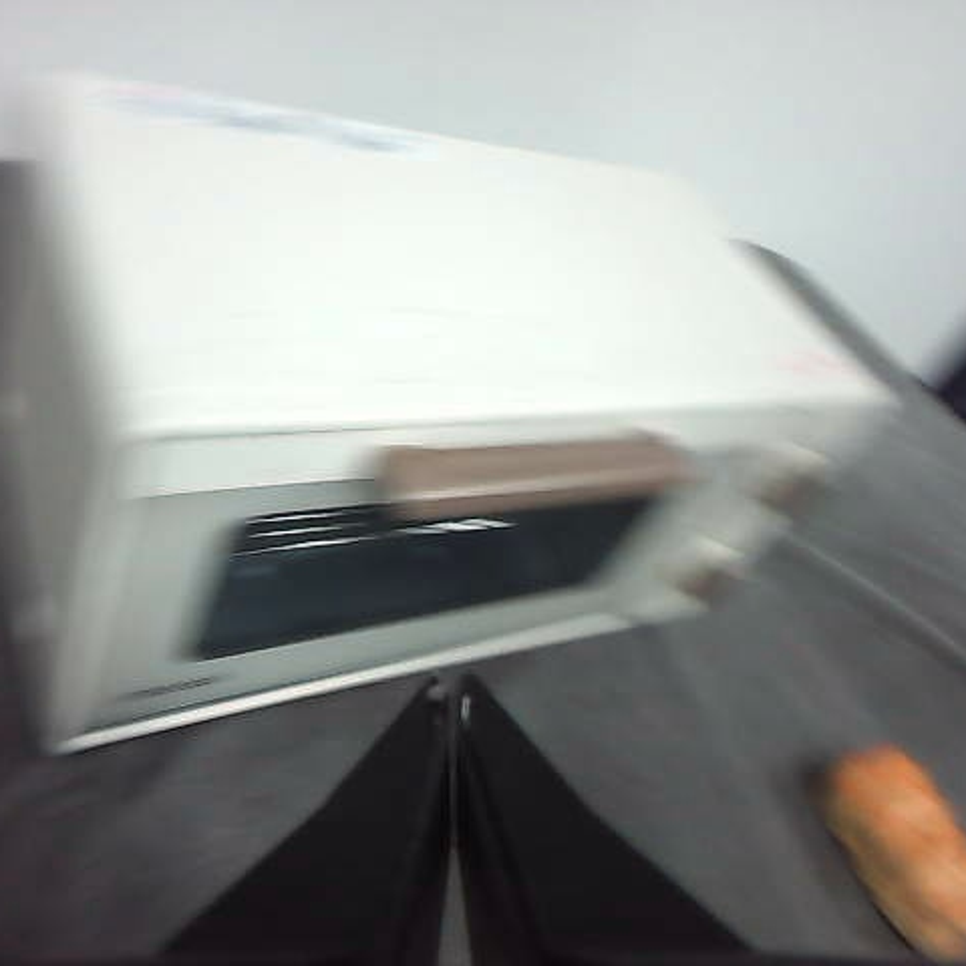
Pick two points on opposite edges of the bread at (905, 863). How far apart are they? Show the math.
Actual span ≈ 6.4 cm
Edge pixels: (866, 891), (961, 824)
Span in the image = √((961 - 866)² + (891 - 824)²) = 116 px
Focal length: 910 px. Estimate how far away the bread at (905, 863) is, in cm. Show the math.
Depth = focal length · actual span / span in the image = 910 · 6.4 / 116 = 50.2 cm
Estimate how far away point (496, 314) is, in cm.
36.8
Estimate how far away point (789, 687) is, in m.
0.593
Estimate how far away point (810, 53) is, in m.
0.950
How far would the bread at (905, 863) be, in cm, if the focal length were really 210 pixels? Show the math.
Depth = focal length · actual span / span in the image = 210 · 6.4 / 116 = 11.6 cm
